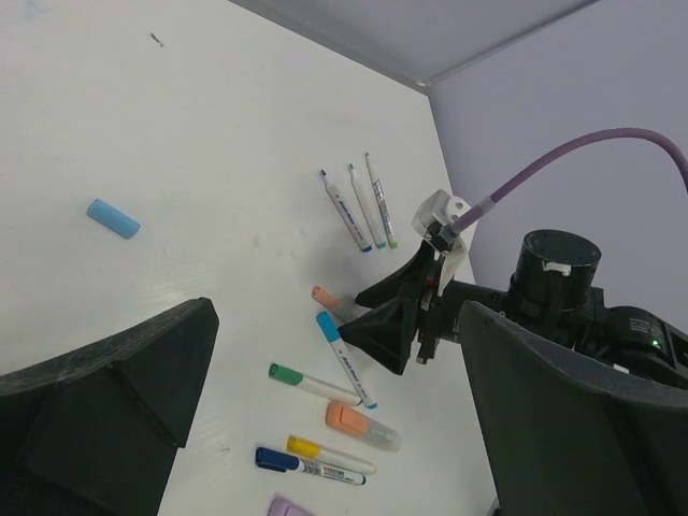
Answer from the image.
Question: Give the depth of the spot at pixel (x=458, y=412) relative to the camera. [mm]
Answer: 620 mm.

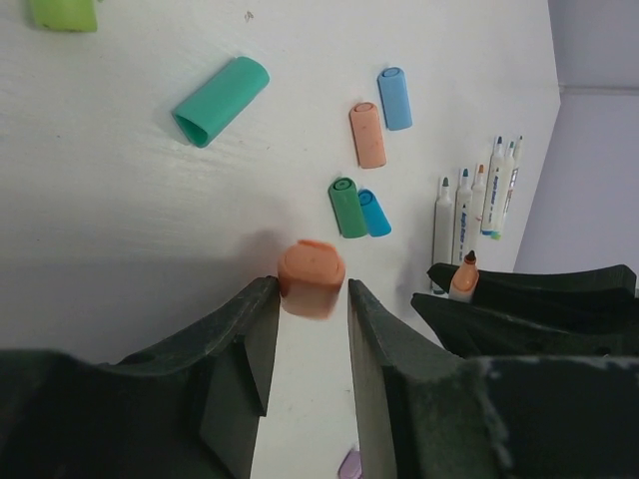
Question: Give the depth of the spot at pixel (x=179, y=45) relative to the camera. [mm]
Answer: 106 mm.

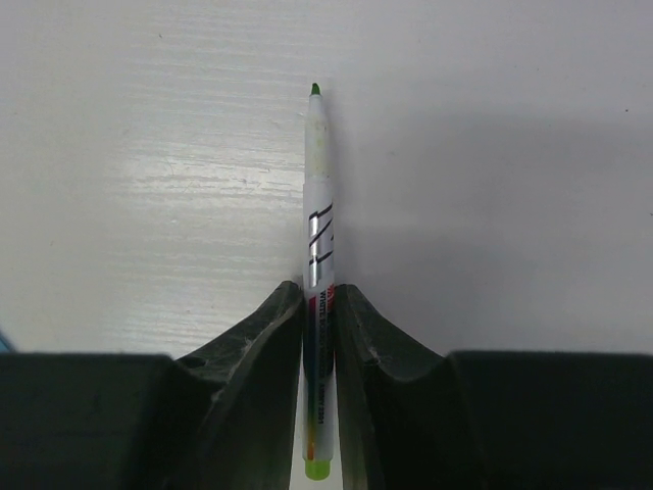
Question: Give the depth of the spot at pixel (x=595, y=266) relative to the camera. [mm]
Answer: 148 mm.

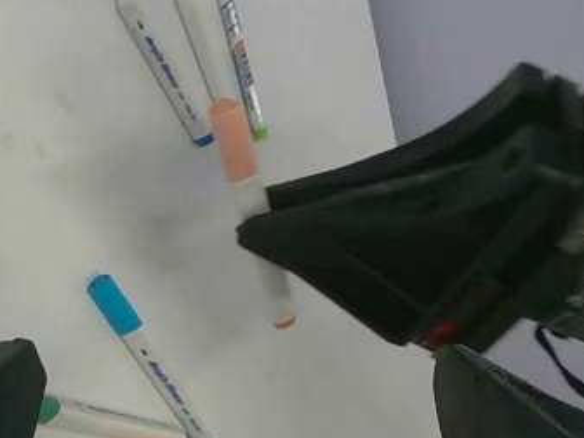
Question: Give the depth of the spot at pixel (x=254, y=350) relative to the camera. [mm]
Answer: 431 mm.

